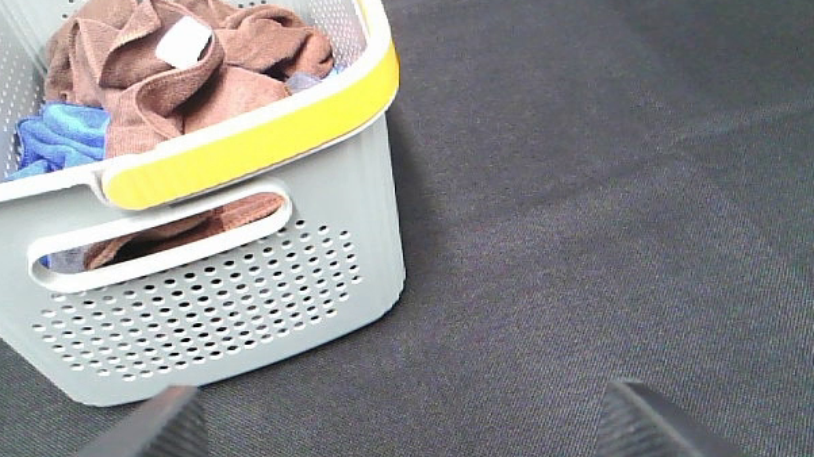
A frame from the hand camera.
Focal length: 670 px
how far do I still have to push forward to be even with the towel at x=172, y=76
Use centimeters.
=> To be level with the towel at x=172, y=76, the gripper must still advance 35.0 cm.
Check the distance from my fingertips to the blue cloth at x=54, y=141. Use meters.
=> The blue cloth at x=54, y=141 sits 0.444 m from the gripper's fingertips.
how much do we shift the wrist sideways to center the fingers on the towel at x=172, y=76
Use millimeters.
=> Centering the tool tip on the towel at x=172, y=76 calls for a sideways translation of 143 mm to the left.
